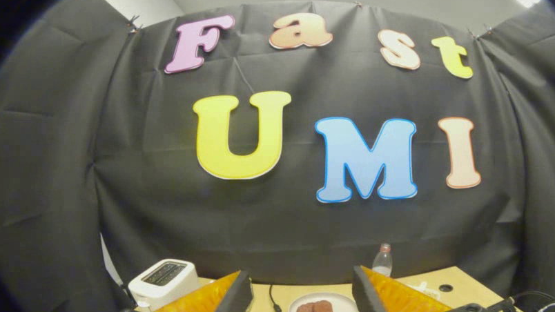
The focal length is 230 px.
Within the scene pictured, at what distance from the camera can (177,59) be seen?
2.639 feet

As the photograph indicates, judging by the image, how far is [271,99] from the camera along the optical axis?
72.4 centimetres

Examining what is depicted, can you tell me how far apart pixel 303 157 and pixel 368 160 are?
0.701ft

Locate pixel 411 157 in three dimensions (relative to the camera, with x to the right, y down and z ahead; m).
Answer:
(0.451, -0.005, 0.647)

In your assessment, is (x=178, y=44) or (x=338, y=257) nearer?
(x=338, y=257)

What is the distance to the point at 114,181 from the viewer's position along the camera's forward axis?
0.765 meters

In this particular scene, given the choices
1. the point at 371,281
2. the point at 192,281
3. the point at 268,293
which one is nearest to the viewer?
the point at 371,281

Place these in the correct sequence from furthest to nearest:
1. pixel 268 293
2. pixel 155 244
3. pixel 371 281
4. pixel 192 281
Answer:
pixel 155 244 → pixel 268 293 → pixel 192 281 → pixel 371 281

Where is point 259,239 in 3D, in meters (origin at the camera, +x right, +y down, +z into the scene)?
(-0.065, 0.321, 0.704)

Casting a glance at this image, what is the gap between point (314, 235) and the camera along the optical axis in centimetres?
67.9

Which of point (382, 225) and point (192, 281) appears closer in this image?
point (192, 281)

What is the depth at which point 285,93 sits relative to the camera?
72.2cm

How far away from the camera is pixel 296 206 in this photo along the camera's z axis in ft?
2.276

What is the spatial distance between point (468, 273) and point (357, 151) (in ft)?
2.698

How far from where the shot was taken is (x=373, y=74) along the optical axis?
699mm

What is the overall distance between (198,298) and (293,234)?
0.643m

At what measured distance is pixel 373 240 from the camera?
2.112 feet

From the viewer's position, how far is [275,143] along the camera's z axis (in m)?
0.711

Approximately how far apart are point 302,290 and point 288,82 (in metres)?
0.829

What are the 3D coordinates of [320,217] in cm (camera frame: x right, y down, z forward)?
(13.9, 22.5, 68.0)

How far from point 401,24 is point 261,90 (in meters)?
0.739

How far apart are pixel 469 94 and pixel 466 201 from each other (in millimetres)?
509

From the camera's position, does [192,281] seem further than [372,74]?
No
